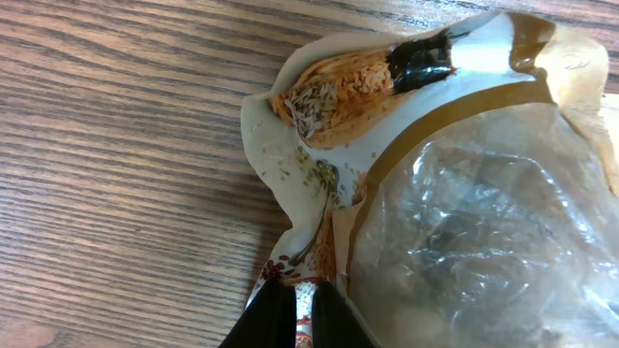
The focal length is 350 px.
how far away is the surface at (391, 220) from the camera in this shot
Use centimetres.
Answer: 9.8 cm
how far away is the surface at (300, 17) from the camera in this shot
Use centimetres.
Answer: 9.3 cm
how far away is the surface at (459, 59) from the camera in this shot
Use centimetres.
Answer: 8.1 cm
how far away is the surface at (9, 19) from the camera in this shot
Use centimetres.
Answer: 9.9 cm
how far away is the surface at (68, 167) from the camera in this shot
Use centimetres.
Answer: 11.1 cm
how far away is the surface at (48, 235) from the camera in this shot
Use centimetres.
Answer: 11.9 cm
